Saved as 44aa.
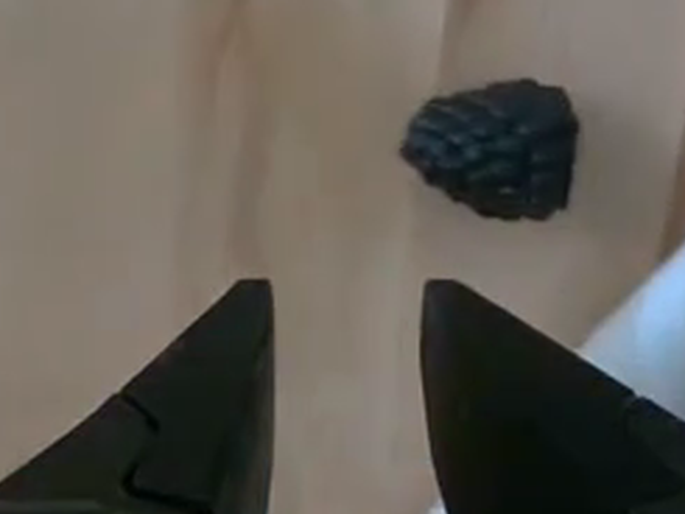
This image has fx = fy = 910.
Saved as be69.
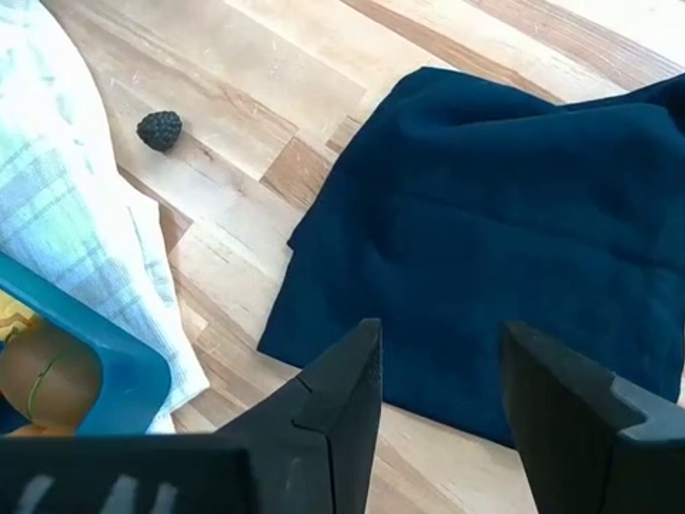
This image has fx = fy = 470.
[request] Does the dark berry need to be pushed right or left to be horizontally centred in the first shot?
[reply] Left
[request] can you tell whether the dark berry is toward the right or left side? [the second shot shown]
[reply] Left
